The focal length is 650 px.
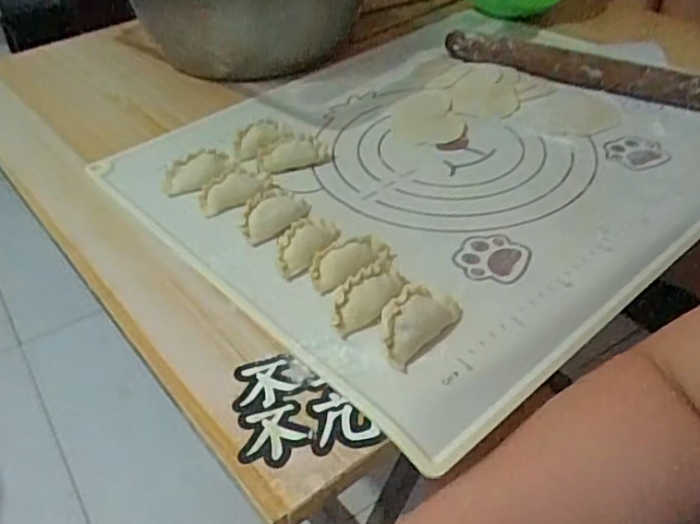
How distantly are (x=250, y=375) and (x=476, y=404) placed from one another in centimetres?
12.7

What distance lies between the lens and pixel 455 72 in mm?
657

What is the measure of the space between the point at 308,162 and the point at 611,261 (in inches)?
9.71

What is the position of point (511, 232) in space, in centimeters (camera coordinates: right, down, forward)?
(11.3, -2.1, 45.8)

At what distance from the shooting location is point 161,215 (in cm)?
49.6

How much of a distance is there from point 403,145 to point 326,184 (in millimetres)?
81

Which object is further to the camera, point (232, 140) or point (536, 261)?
point (232, 140)

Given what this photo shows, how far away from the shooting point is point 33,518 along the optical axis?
0.907m

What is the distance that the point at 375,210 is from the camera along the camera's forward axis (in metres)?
0.485

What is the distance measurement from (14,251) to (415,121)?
953 mm

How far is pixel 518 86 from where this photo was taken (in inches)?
24.47

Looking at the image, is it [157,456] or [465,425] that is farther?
[157,456]

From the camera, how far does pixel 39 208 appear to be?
1.697ft

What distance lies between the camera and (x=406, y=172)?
522 mm

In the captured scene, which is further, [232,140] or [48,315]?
[48,315]

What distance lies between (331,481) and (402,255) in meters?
0.176

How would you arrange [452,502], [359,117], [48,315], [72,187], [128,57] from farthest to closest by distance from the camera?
1. [48,315]
2. [128,57]
3. [359,117]
4. [72,187]
5. [452,502]

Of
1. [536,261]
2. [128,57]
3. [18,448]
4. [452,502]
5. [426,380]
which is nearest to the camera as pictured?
[452,502]

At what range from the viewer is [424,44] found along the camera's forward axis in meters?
0.727

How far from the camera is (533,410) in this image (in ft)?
1.185

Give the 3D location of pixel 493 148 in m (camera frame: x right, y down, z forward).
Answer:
(0.119, -0.094, 0.544)

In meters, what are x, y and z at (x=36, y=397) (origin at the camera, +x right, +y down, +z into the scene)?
(-0.505, 0.218, 1.054)

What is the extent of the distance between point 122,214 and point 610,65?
45.2 cm
